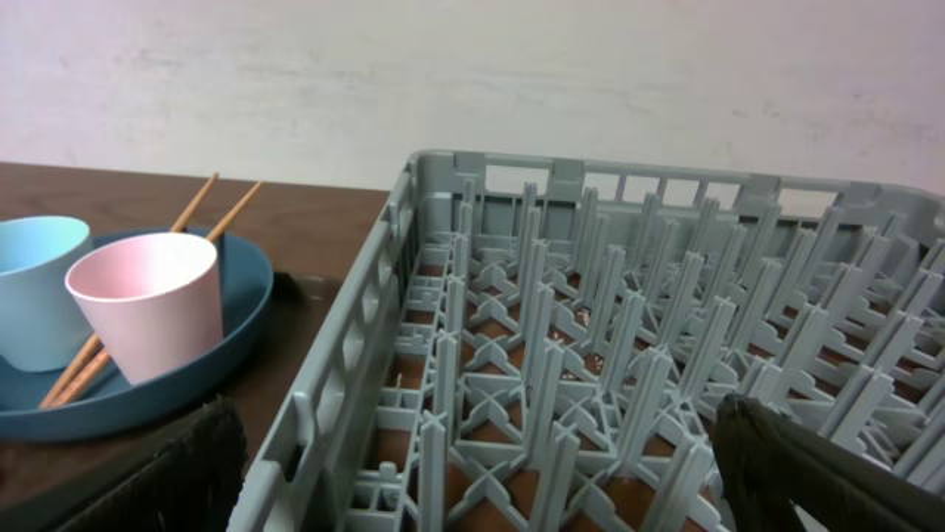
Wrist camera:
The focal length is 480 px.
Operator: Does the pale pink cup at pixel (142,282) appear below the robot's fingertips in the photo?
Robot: No
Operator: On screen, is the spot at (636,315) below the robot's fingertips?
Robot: No
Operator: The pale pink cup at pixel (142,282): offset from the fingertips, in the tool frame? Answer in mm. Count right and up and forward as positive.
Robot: (-209, -66, 198)
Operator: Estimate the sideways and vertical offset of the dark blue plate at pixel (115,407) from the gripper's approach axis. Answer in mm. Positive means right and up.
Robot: (-187, -101)
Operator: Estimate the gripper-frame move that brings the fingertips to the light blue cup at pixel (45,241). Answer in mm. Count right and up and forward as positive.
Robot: (-282, -46, 218)
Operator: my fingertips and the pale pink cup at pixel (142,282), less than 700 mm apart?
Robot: Yes
